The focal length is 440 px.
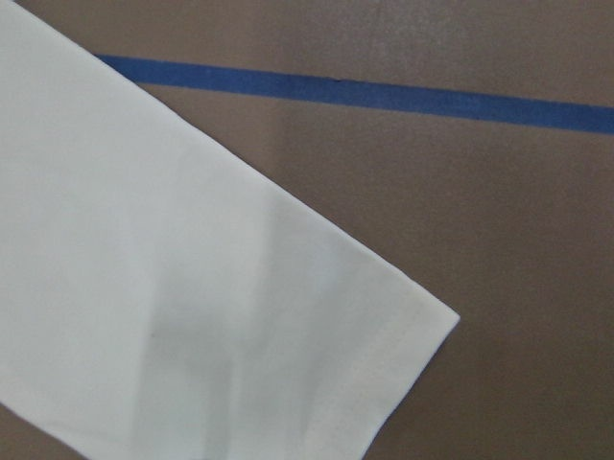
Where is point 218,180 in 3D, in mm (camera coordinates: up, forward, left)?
(18, 169, 34)

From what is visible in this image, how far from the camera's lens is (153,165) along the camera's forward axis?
172mm

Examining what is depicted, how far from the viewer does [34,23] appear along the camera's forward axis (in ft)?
0.60

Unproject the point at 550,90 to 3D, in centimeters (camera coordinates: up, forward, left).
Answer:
(5.1, 16.4, -9.0)

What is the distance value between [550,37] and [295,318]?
142 millimetres

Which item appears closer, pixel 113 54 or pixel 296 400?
pixel 296 400

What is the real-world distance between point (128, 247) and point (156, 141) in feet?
0.14

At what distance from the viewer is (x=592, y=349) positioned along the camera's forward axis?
15.3 cm

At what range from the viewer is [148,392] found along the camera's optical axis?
6.39 inches

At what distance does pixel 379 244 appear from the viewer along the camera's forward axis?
0.16 metres

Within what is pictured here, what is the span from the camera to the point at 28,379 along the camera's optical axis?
0.17m

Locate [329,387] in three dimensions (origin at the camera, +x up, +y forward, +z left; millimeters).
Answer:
(-57, 158, -8)

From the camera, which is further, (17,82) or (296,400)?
(17,82)

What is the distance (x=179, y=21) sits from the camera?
0.586ft

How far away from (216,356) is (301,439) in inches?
1.66

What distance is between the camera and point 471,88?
0.17m

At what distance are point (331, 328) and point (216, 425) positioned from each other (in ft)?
0.18

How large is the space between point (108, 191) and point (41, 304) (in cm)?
5.0

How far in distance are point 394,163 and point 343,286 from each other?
49mm

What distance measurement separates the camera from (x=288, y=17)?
6.90 inches

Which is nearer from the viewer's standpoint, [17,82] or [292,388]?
[292,388]
